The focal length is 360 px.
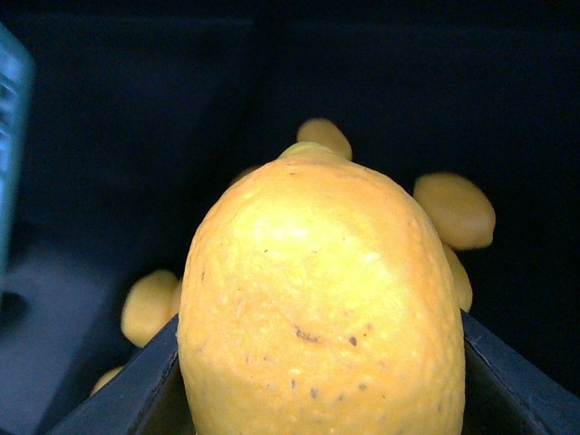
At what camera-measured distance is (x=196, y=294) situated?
0.07 metres

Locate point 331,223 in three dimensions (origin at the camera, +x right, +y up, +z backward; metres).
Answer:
(0.007, 0.000, -0.063)

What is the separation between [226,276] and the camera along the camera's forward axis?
65 mm

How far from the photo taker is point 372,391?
0.06 m

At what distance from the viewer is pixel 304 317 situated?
0.06 m

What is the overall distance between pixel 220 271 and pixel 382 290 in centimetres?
2.9

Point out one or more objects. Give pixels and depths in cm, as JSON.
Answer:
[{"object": "lemon", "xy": [321, 290], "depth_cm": 6.1}]

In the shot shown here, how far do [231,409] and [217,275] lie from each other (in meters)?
0.02

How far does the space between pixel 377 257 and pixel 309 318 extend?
0.02 meters

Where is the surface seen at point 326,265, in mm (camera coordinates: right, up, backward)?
(6, -7, -61)

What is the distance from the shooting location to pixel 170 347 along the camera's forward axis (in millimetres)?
74

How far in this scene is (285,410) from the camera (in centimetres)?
5.8

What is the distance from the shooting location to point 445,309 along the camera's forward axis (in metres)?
0.07

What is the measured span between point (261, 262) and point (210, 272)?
1.1cm

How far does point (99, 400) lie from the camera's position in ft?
0.20
